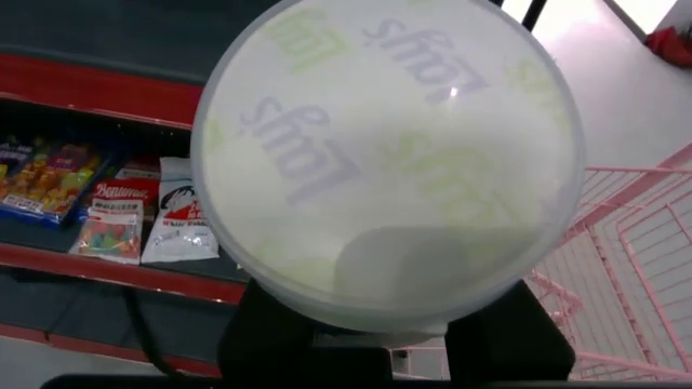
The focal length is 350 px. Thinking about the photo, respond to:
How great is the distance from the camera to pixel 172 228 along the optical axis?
2.148 ft

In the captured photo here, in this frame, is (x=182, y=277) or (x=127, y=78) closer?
(x=127, y=78)

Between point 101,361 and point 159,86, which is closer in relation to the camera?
point 159,86

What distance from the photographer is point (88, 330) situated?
950 mm

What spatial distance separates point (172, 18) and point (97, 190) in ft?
1.469

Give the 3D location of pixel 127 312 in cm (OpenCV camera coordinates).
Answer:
(-59.2, 32.1, 97.5)

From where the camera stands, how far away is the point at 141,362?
952mm

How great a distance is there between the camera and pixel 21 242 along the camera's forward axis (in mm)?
644

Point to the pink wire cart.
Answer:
(638,269)

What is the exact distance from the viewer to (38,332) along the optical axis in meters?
0.941

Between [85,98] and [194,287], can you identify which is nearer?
[85,98]

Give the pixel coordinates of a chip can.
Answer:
(390,162)

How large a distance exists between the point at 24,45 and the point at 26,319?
0.951 m

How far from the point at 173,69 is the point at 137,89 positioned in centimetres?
3.6

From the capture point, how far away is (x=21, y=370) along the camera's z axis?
3.061 feet

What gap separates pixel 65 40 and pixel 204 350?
82.6 cm

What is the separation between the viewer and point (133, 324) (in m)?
0.959

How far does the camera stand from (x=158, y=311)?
0.980m

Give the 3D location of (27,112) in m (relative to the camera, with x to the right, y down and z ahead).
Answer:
(-0.711, -0.189, 0.802)
